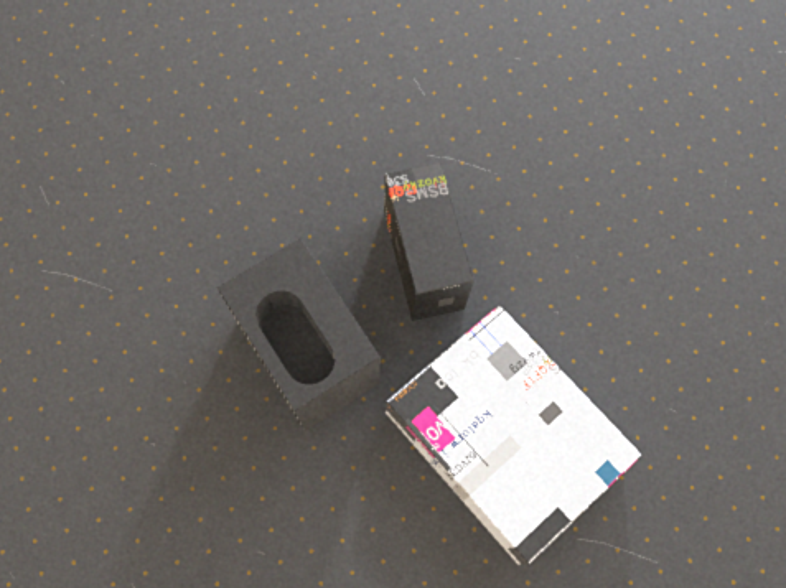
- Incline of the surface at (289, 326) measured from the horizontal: 0°
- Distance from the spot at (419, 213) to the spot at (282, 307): 109 millimetres
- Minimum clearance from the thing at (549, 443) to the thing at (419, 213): 19 millimetres
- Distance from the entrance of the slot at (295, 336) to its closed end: 30 millimetres
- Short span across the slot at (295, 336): 30 millimetres
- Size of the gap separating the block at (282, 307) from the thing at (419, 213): 43 millimetres
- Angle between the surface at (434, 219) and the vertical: 90°
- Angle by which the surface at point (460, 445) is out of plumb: 90°
